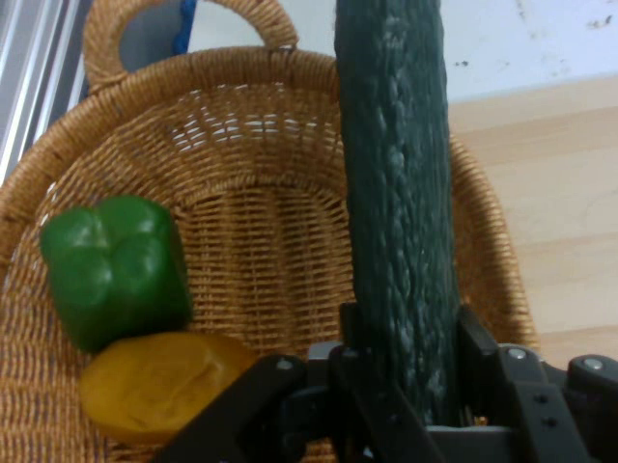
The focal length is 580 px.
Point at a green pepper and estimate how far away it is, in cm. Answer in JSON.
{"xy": [115, 268], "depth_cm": 26.5}
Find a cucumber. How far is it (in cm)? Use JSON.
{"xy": [398, 211], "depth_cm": 14.6}
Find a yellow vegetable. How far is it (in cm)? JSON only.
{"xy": [158, 384], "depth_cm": 26.6}
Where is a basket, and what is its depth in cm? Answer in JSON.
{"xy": [241, 107], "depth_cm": 32.3}
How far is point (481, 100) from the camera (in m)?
0.350
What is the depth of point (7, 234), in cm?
30.2
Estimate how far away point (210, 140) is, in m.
0.340
